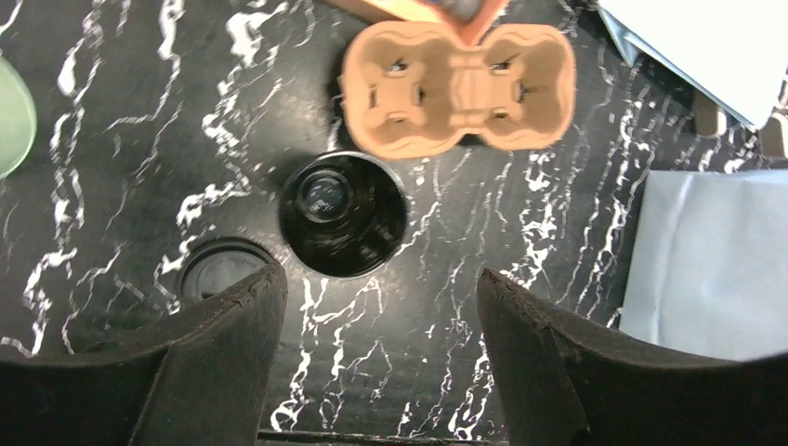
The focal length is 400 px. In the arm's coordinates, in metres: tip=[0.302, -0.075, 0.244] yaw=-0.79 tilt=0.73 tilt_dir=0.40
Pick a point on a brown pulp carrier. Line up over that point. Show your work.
Brown pulp carrier: pixel (433, 88)
Spot straight below the gripper: (304, 199)
Offset right in the image ≈ 0.113 m
Offset up in the image ≈ 0.095 m
Image right, in the arm's axes = (cos(yaw), sin(yaw)) = (cos(-0.79), sin(-0.79)) = (0.704, -0.710)
Image up, in the arm's axes = (-sin(yaw), cos(yaw)) = (0.710, 0.704)
Move = offset right * image right + offset up * image up = 0.113 * (0.704, -0.710) + 0.095 * (0.710, 0.704) = (0.147, -0.013) m
Goal = tip + move = (0.302, -0.075) + (0.147, -0.013) = (0.449, -0.088) m
Distance to move = sqrt(0.147^2 + (-0.013)^2) = 0.148 m
Lined up before moving (within 0.02 m)? 0.148 >= 0.02, so no
